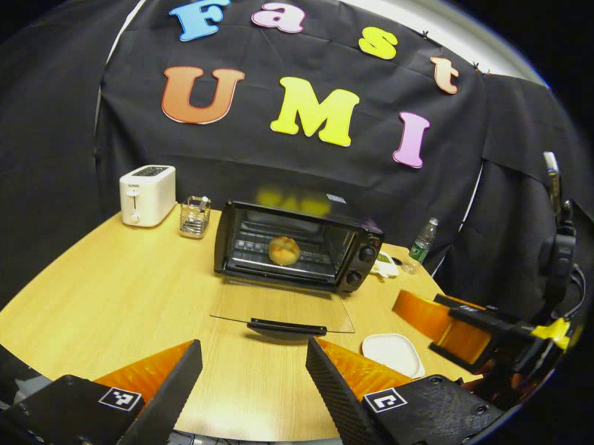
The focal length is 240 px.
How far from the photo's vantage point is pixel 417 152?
2.967 ft

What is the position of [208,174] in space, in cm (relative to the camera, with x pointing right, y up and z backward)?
(-33.8, 22.1, -86.3)

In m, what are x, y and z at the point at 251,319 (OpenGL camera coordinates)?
(-0.072, -0.181, -0.354)

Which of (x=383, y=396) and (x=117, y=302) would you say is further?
(x=117, y=302)

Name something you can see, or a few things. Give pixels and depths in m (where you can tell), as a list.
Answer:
- white plate [394, 353]: 0.379 m
- electric oven [295, 246]
- bench [122, 305]: 0.321 m
- glass cup [195, 216]
- white toaster [146, 194]: 0.542 m

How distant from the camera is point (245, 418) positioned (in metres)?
0.203

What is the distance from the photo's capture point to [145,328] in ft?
0.973

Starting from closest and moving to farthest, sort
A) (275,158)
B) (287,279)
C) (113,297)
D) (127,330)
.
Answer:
(127,330) < (113,297) < (287,279) < (275,158)

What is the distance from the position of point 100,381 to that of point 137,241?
1.922 ft

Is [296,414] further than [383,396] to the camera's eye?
Yes

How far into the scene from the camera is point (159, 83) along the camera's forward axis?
0.641 metres

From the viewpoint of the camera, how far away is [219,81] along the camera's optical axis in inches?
28.51

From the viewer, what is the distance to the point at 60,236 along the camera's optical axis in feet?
1.771

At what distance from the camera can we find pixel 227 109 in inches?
30.74

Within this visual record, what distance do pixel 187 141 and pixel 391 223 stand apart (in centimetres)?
95.6

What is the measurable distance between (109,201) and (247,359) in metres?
0.938

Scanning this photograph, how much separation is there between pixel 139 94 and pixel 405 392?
1063 mm

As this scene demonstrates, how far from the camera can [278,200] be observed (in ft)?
1.632
